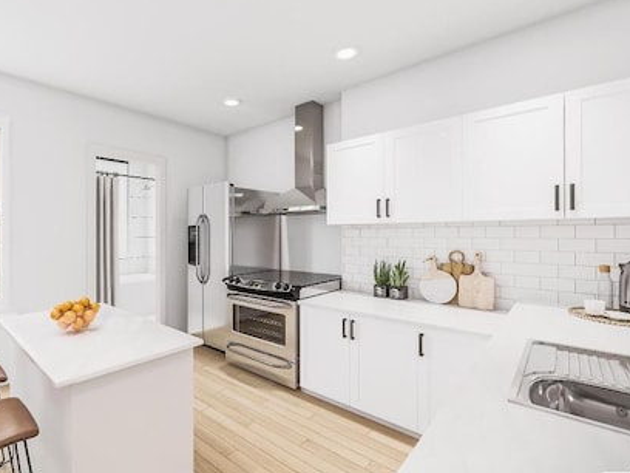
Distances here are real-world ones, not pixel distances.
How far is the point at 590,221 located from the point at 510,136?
73cm

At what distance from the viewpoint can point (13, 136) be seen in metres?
2.96

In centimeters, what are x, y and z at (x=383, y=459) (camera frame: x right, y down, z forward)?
(42, 139, 216)

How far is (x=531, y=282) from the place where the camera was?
94.9 inches

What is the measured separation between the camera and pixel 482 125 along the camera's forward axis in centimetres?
232

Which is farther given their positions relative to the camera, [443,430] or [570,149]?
[570,149]

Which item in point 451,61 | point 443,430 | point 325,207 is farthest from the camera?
point 325,207

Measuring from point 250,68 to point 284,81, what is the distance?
1.21 feet

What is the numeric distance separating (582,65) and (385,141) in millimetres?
1289

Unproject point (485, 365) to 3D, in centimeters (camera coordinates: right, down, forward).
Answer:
(64, 49, 132)

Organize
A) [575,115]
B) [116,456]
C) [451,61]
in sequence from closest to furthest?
[116,456] < [575,115] < [451,61]

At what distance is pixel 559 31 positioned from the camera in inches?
90.1

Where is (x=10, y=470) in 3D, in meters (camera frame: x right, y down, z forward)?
(-1.83, 1.40, 1.98)

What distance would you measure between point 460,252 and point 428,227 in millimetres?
325

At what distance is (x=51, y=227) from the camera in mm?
3199

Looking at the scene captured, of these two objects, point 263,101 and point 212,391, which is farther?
point 263,101

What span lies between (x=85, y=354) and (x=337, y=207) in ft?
7.00

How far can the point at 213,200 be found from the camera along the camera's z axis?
12.6 feet

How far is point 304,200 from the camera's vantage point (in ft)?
11.2

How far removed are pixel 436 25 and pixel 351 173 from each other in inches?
47.4

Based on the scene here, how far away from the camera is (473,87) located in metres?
2.61

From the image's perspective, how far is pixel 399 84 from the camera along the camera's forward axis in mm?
2977

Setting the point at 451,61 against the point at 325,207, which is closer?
the point at 451,61
